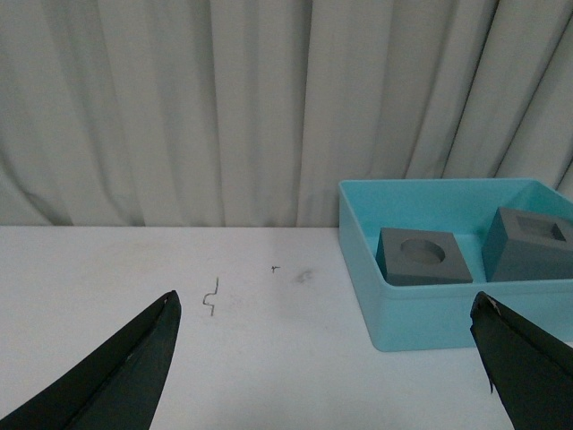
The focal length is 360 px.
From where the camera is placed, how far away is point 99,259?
53.6 centimetres

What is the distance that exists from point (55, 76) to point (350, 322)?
0.484m

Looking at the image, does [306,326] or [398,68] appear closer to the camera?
[306,326]

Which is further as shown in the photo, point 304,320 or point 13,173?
point 13,173

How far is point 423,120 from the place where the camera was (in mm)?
501

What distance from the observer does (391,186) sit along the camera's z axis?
544mm

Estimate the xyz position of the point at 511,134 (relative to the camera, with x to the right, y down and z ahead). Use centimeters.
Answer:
(33.5, -12.7, 52.6)

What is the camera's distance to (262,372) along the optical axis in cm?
37.8

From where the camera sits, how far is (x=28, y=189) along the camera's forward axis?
56.8 centimetres

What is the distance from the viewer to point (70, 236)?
0.586 metres

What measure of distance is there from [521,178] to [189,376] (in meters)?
0.558

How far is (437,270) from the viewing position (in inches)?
15.15

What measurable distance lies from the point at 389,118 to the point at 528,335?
470 mm

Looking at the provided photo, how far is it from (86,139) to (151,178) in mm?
102

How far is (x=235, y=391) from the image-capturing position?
0.358 m

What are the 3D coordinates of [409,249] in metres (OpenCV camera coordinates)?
(0.150, 0.035, 0.432)

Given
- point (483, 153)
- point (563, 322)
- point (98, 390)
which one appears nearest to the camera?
point (98, 390)
